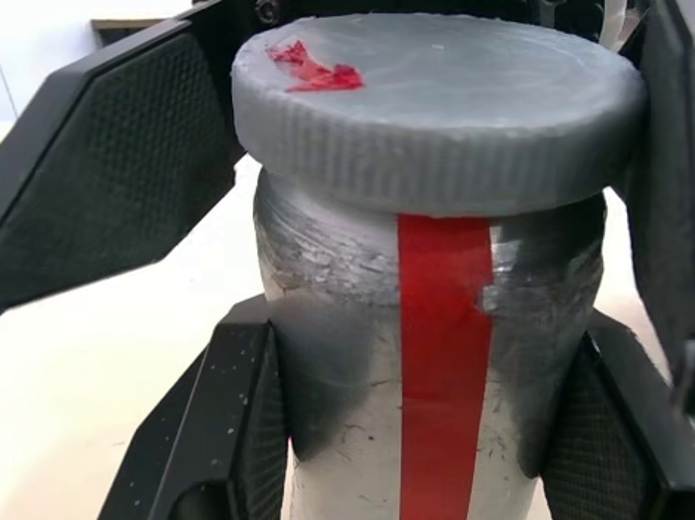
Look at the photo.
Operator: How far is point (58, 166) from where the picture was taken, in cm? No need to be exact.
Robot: 6 centimetres
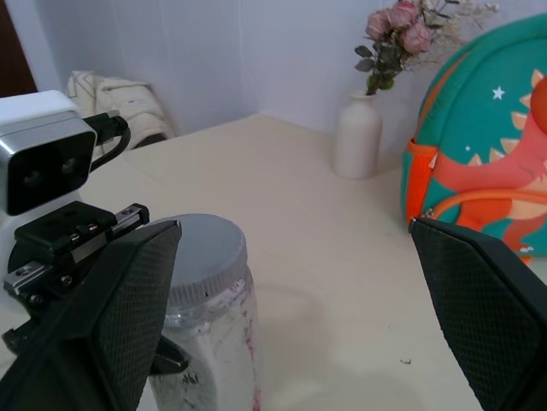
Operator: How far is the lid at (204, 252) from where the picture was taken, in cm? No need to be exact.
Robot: 14 centimetres
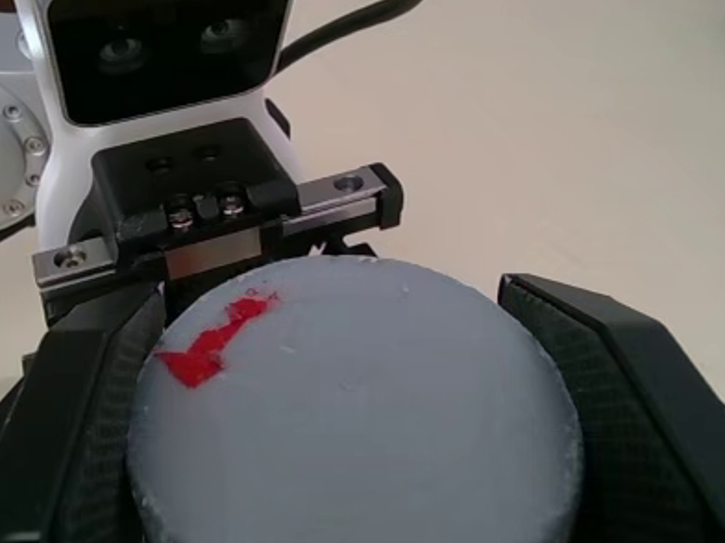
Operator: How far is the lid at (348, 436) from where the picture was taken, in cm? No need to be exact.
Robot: 8 centimetres
